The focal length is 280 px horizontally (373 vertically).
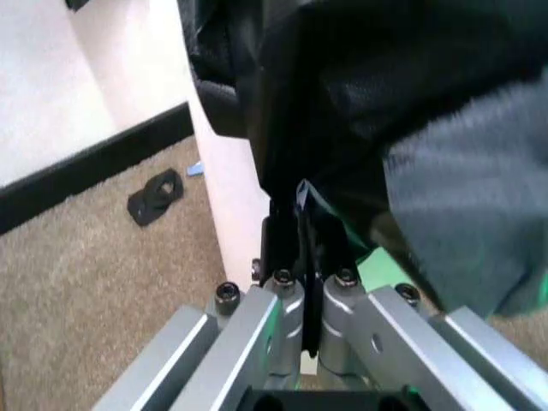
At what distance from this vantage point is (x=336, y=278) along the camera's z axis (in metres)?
0.095

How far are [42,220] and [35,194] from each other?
0.030m

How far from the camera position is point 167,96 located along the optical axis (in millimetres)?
473

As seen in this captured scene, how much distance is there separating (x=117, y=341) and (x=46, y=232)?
0.192 metres

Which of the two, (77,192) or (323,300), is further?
(77,192)

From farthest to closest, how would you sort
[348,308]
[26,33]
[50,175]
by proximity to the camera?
[50,175], [26,33], [348,308]

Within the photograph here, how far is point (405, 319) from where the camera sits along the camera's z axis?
2.85 inches

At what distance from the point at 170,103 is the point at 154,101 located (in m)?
0.028

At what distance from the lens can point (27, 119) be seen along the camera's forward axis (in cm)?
35.9

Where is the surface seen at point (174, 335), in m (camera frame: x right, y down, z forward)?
(-0.026, 0.025, 0.073)

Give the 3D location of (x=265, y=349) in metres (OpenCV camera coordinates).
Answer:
(-0.002, 0.029, 0.076)

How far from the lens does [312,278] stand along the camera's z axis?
100 mm

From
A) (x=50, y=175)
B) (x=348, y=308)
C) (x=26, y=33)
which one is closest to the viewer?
(x=348, y=308)

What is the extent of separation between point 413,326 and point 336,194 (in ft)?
0.156

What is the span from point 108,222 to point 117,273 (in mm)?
77

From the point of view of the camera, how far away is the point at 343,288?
0.093 metres

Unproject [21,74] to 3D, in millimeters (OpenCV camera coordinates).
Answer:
(-306, -122, 334)

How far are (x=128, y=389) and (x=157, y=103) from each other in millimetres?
468

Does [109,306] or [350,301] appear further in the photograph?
[109,306]

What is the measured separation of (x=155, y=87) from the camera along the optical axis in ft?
1.484

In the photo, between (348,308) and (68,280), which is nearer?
(348,308)

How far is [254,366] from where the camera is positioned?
0.232 ft

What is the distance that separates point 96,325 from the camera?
0.332m
